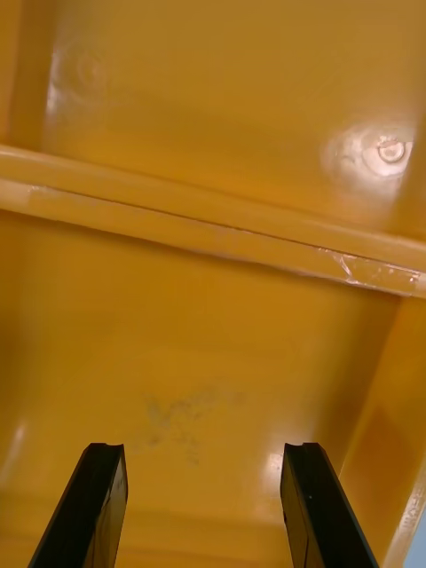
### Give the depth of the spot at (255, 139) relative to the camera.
23.5 cm

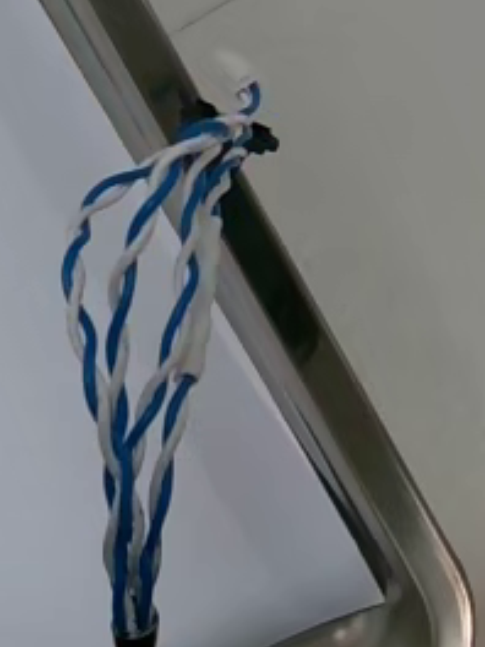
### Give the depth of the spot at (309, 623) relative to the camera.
28.2 cm

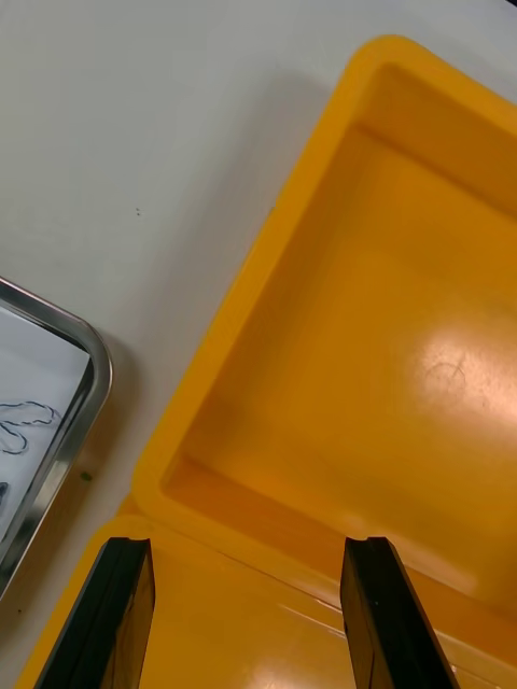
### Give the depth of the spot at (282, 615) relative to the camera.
31.5 cm

